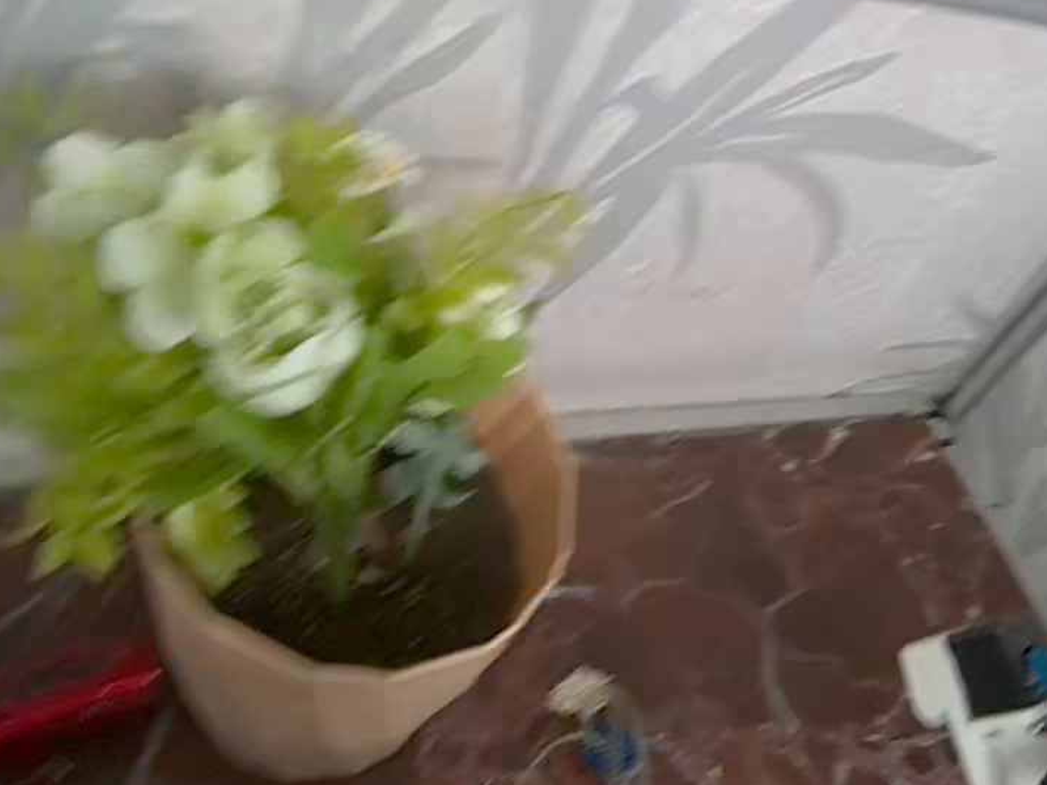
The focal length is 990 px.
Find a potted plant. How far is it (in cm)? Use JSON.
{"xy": [248, 342], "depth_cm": 32.9}
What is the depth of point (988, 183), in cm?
74.7
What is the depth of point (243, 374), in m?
0.32
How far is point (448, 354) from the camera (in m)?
0.37
